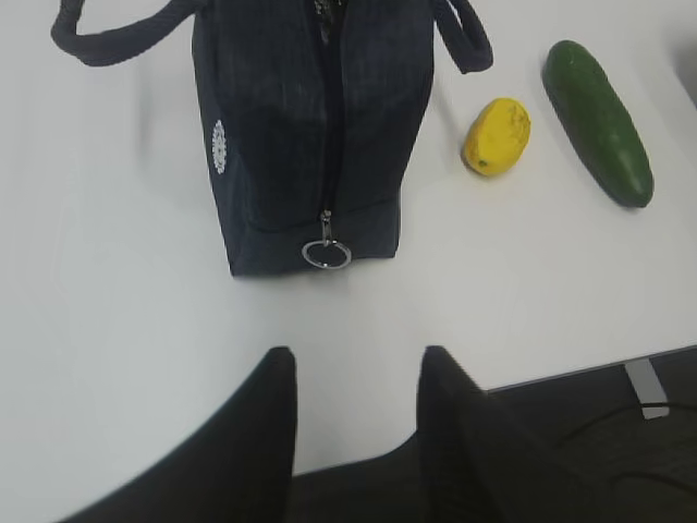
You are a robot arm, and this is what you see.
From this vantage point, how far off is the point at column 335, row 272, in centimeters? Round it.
around 43cm
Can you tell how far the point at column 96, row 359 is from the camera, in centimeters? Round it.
around 38cm
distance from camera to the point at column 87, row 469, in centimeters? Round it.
around 35cm
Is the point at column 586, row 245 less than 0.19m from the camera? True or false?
false
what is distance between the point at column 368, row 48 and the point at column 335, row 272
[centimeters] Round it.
around 19cm
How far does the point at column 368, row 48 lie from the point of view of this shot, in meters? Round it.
around 0.28m
